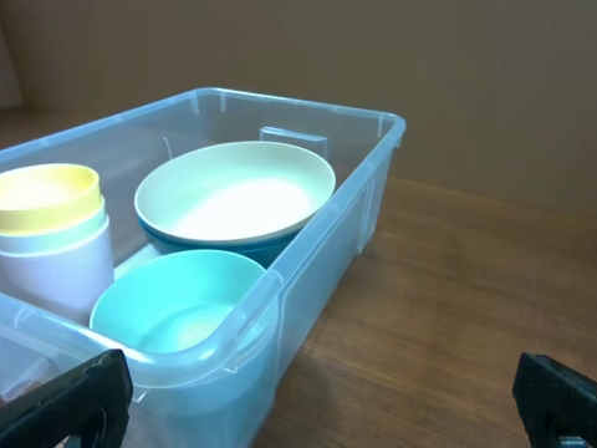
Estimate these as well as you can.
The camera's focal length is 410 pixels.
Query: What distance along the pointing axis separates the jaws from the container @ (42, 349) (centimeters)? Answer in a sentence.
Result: Along the gripper's pointing direction, the container @ (42, 349) lies ahead of the fingertips by 6.4cm.
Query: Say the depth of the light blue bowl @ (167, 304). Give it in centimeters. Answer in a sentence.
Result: The estimated depth of the light blue bowl @ (167, 304) from the camera is 30.2cm.
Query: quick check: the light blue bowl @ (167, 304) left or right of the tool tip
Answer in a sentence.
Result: To line up with the light blue bowl @ (167, 304), the gripper must shift left.
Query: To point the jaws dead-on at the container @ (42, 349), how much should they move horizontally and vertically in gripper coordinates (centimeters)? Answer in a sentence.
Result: To line the gripper up with the container @ (42, 349) in its own frame, it should move 12.8cm to the left and 5.3cm down.
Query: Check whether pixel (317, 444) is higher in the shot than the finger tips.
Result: No.
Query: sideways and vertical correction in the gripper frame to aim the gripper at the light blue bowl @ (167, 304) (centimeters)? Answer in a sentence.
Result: The sideways and vertical offset from the gripper's axis to the light blue bowl @ (167, 304) is 12.6cm to the left and 11.0cm down.
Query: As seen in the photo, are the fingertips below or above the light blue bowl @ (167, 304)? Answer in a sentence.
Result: The fingertips appear below the light blue bowl @ (167, 304) in the photo.
